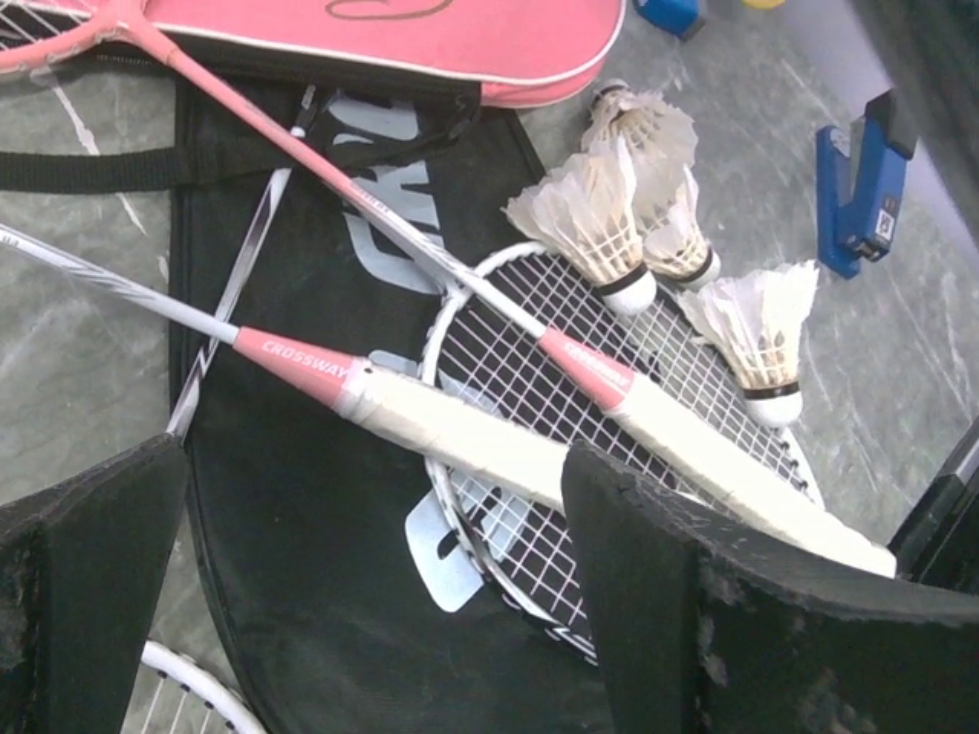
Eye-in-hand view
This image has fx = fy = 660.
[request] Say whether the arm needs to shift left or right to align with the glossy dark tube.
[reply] right
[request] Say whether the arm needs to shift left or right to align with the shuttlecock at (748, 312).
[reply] right
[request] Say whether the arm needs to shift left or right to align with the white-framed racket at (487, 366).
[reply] right
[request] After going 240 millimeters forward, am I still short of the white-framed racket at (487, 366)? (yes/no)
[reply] No.
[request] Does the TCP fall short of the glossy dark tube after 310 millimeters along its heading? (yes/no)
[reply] No.
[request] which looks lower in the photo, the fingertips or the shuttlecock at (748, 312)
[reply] The fingertips.
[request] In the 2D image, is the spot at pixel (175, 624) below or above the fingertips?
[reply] Below.
